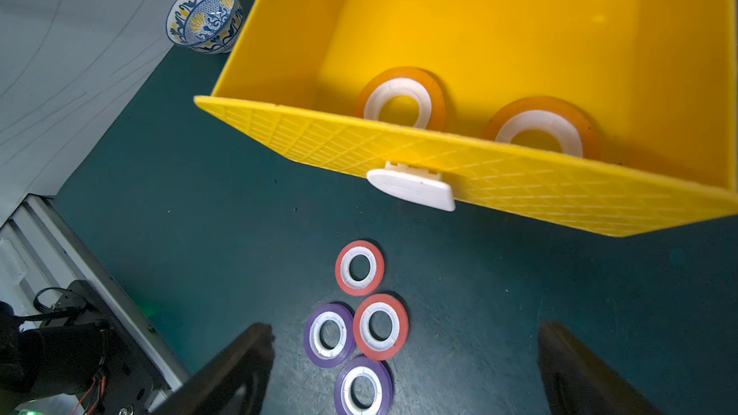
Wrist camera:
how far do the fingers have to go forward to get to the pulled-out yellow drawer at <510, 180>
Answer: About 5 cm.
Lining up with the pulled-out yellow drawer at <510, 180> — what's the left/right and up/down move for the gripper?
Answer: Translate 5 cm to the right and 3 cm up.
